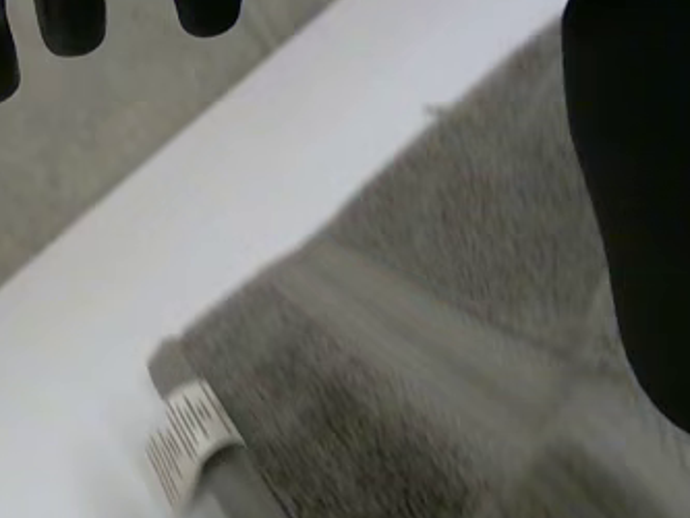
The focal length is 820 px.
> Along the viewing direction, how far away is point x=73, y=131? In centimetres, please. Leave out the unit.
56.6
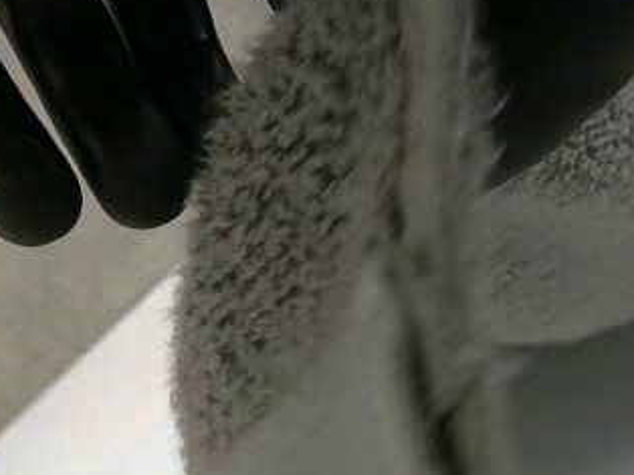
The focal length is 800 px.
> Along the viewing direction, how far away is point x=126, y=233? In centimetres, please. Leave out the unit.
70.0
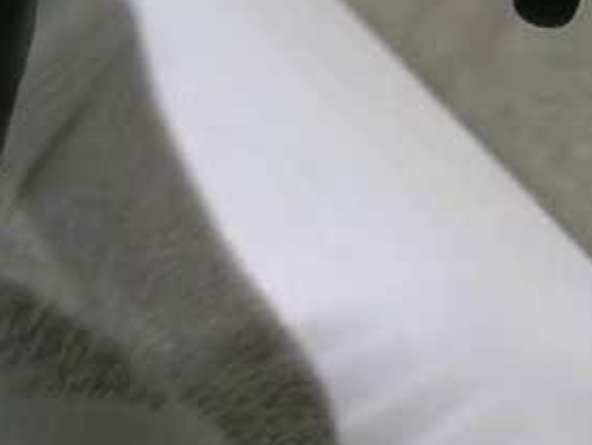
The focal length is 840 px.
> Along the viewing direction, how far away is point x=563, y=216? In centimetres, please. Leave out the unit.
62.1
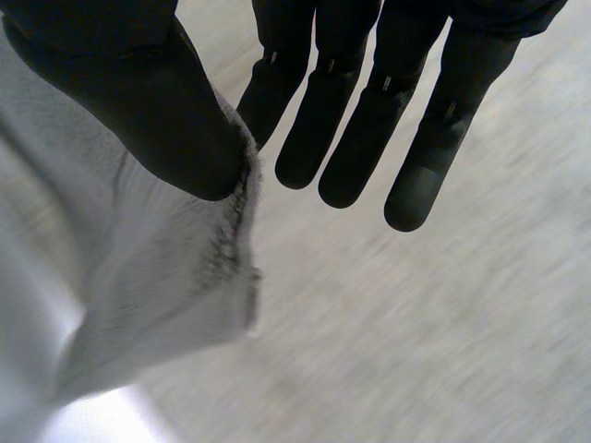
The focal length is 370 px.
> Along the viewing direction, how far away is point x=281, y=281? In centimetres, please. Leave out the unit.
51.1
